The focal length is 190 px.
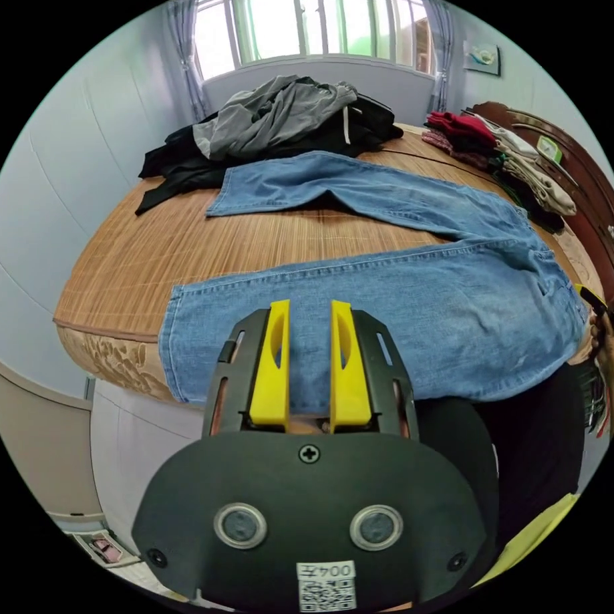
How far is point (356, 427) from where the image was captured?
0.06 meters

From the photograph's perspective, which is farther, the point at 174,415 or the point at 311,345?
the point at 174,415

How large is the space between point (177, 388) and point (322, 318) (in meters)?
0.21

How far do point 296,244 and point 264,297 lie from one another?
100 mm

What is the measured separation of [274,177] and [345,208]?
7.05 inches

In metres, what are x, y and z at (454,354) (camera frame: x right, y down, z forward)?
(0.171, 0.055, 0.174)

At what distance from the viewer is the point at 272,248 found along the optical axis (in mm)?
272

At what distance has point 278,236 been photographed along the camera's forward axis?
284 millimetres

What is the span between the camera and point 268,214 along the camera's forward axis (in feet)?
1.05

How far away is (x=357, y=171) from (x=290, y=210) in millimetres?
211

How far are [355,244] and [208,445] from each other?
280mm

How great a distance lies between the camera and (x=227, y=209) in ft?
1.10

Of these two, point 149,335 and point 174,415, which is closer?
point 149,335

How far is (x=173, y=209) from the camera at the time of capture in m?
0.39

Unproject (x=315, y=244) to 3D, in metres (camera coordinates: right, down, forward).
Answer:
(0.013, -0.093, 0.271)

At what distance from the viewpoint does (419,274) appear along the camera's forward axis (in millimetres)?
228

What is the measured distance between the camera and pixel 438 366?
17.1 cm

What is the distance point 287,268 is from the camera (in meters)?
0.25

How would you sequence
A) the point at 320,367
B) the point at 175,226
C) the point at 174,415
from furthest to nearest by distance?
1. the point at 174,415
2. the point at 175,226
3. the point at 320,367

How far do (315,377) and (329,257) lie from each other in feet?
0.52

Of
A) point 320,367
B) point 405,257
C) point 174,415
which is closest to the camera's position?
point 320,367

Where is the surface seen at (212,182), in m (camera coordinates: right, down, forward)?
(-0.250, -0.327, 0.396)

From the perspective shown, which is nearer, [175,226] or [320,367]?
[320,367]
